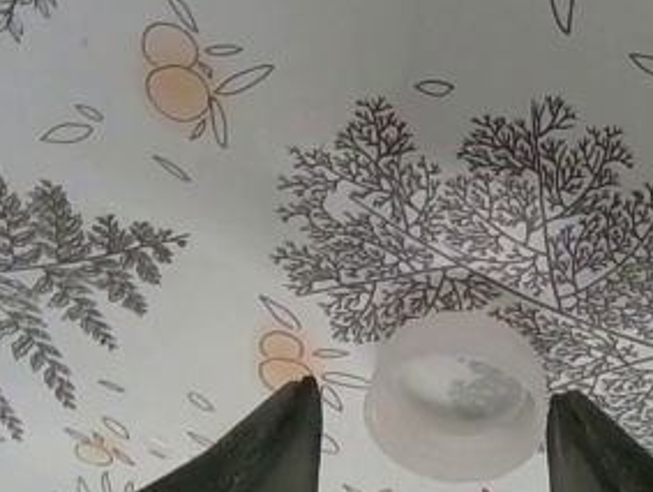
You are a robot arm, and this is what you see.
Prompt: What's the distance from my viewpoint to the spot at pixel x=610, y=121? I need it in mm. Tell me briefly.
Response: Around 137 millimeters.

Prompt: What's the distance from my viewpoint to the spot at pixel x=38, y=407? I need it in mm. Tell me briefly.
Response: Around 198 millimeters.

Prompt: What's the distance from my viewpoint to the spot at pixel x=42, y=192? I need it in mm. Tell me briefly.
Response: Around 167 millimeters.

